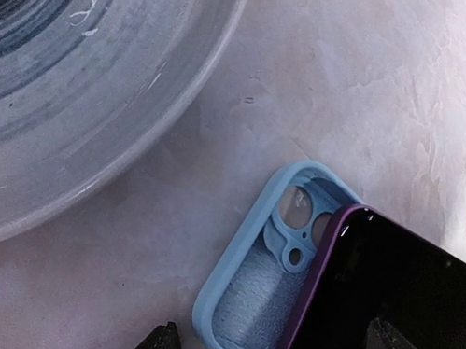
Since the grey glazed plate seen at 93,48 won't move, the light blue phone case seen at 247,297 must go to the left in the image to meet it.
In this shot, the vertical image direction of the grey glazed plate seen at 93,48 with respect to the light blue phone case seen at 247,297 is up.
